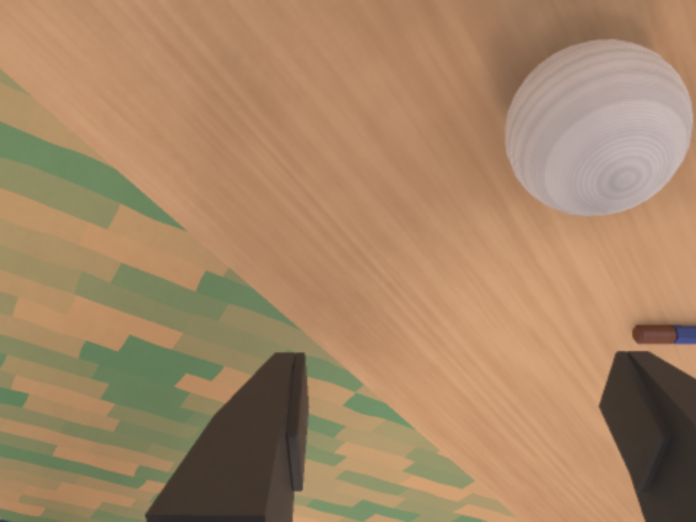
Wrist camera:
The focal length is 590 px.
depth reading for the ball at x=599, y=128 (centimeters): 12.0
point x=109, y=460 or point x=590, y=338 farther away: point x=109, y=460
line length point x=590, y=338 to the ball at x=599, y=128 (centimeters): 12.4
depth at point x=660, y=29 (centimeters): 14.3
